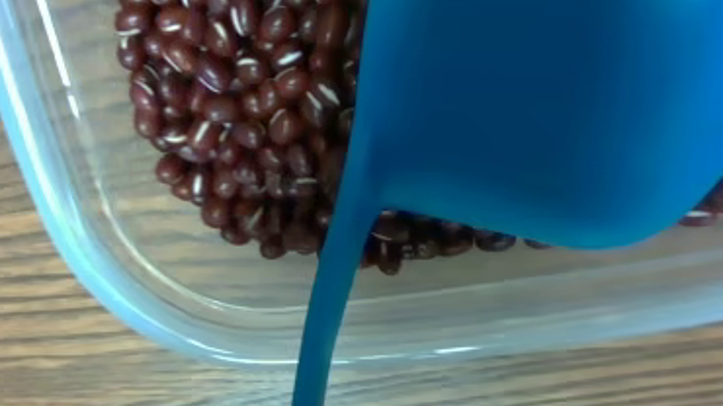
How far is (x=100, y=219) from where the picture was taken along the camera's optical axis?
0.364 feet

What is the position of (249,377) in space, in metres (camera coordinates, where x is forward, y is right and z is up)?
(0.202, -0.037, -0.057)

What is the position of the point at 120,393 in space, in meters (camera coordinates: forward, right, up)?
(0.204, -0.082, -0.064)

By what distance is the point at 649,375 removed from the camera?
0.203m

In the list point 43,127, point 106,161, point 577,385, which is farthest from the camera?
point 577,385

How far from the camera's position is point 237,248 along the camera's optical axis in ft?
0.617

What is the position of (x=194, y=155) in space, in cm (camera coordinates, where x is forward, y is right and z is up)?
(12.9, -3.4, 1.0)

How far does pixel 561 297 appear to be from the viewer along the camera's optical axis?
11.6 cm

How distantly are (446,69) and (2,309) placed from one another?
166mm

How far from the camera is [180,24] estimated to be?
0.122m

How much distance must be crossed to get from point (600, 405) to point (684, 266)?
0.101 m

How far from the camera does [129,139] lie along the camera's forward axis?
0.177 meters

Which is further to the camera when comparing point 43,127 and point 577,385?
point 577,385

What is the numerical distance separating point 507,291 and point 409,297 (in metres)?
0.018

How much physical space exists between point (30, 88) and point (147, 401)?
13.7 centimetres

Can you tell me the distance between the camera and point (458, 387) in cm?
20.4

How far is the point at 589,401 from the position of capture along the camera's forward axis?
0.206 meters

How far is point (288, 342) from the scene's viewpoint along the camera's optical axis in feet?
0.385

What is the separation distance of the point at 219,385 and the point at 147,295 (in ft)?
0.328

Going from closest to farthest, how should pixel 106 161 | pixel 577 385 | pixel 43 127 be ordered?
pixel 43 127, pixel 106 161, pixel 577 385

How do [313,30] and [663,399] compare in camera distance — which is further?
[663,399]

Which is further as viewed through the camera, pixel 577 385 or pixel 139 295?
pixel 577 385
